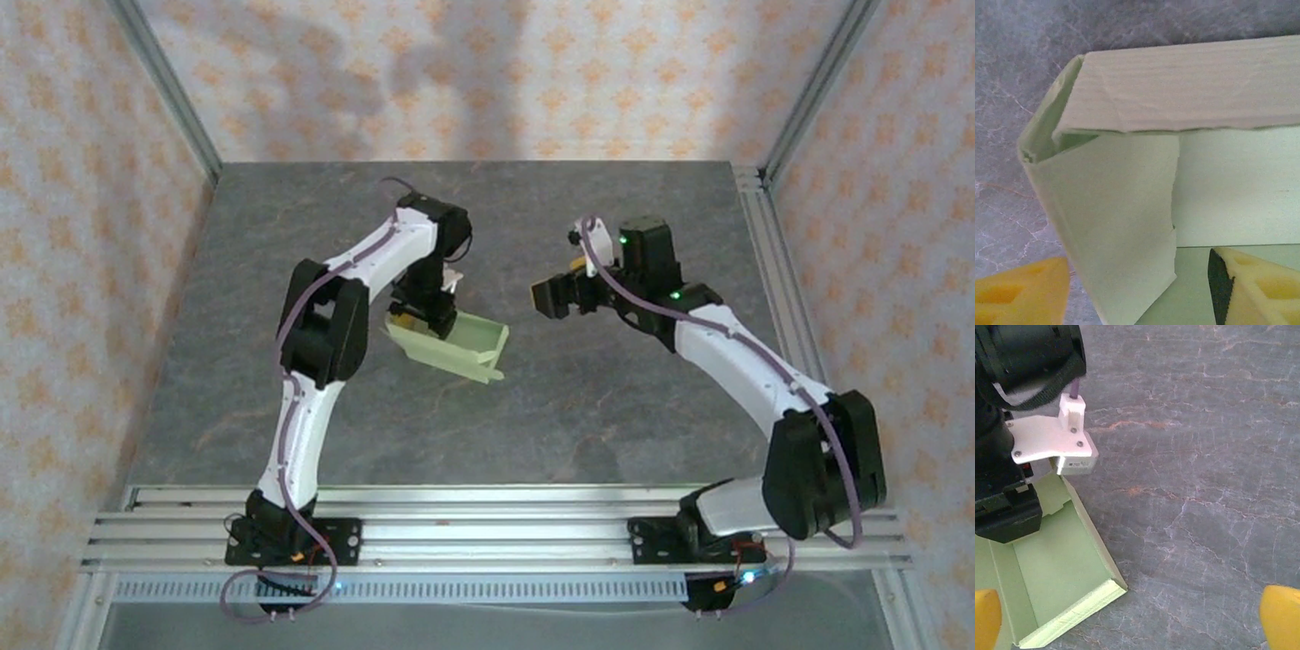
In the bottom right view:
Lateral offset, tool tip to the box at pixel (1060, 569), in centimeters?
7.4 centimeters left

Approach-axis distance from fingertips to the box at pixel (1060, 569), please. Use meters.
0.171 meters

